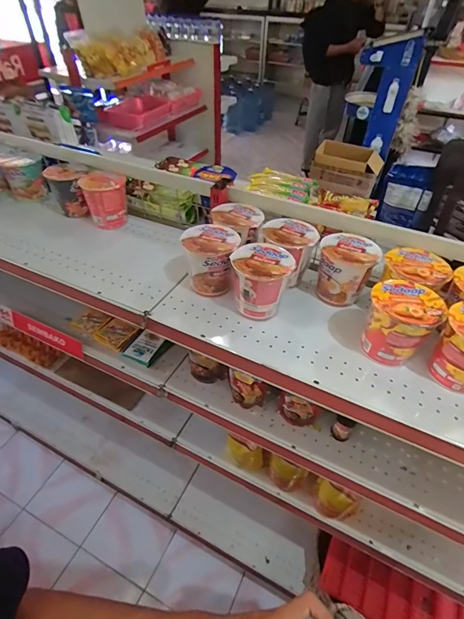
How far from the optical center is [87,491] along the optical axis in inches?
54.57

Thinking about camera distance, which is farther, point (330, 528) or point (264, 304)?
point (330, 528)

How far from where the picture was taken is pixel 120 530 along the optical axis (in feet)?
4.323

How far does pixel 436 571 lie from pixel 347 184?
1907mm

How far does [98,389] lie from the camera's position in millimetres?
1129

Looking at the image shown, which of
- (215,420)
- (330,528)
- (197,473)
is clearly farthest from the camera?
(197,473)

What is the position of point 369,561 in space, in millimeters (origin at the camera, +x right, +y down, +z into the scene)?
(423, 775, 1048)

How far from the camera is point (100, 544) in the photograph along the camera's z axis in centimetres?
128.3

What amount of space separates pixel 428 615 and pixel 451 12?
9.260 ft

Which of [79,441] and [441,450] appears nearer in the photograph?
[441,450]

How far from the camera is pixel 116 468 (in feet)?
4.311

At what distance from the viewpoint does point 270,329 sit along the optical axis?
63.2cm

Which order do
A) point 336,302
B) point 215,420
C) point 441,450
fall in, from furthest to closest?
point 215,420, point 336,302, point 441,450

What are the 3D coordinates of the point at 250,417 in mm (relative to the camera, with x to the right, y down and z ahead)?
(42, 241, 768)

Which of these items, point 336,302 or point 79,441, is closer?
point 336,302

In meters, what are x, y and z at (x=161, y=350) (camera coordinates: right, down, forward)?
(-0.179, 0.106, 0.878)

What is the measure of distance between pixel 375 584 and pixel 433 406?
84.5cm

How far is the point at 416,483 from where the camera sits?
0.675 meters

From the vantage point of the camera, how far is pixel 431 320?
50.8 cm

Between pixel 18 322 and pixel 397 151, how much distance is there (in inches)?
86.17

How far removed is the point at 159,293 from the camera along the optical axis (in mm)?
697

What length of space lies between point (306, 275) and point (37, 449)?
1.416 meters

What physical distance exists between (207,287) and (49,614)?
510mm
